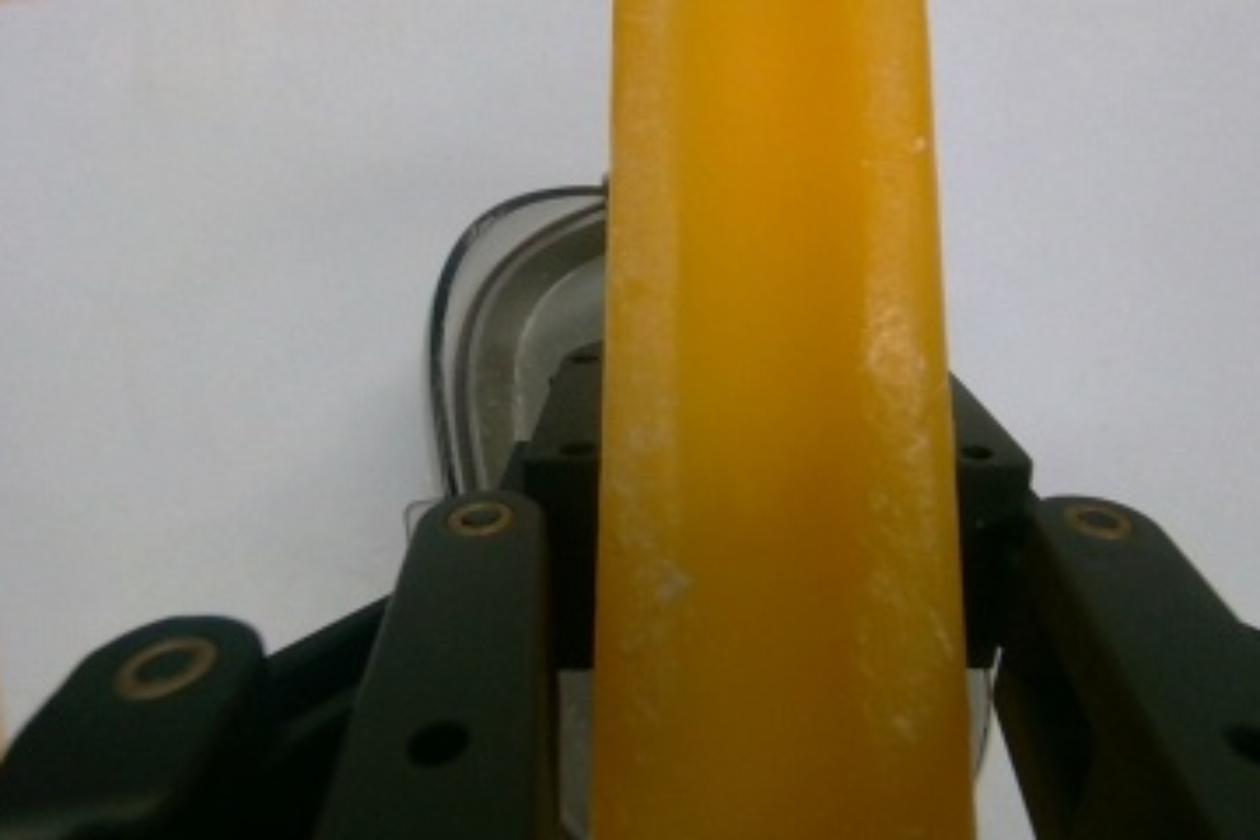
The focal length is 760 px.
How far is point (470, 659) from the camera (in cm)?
6.0
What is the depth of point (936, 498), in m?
0.073
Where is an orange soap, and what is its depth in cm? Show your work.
Position in the image: (782, 708)
Edge pixels: (607, 419), (950, 419)
Size in the image = 950 - 607 = 343 px
Real size ≈ 3.4 cm
Depth = focal length · real size / size in the image = 760 · 3.4 / 343 = 7.5 cm
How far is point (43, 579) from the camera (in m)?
0.159
